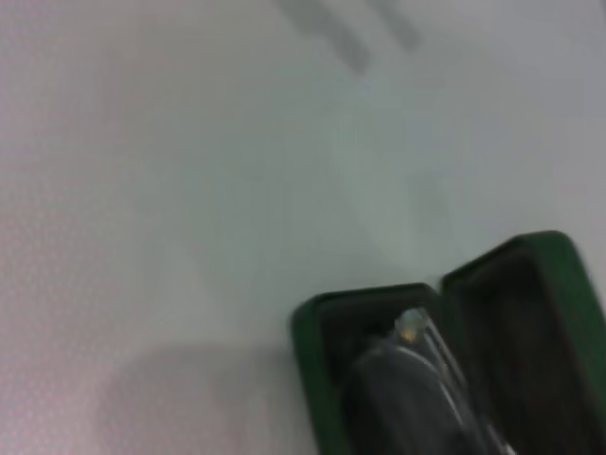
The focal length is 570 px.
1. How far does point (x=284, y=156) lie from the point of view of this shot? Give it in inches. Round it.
around 10in
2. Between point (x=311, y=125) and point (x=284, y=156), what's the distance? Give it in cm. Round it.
around 3cm
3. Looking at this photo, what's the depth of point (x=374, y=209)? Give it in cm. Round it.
around 28cm
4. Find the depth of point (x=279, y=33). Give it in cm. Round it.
around 29cm
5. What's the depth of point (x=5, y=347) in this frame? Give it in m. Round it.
around 0.17m
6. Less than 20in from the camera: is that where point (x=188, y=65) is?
yes
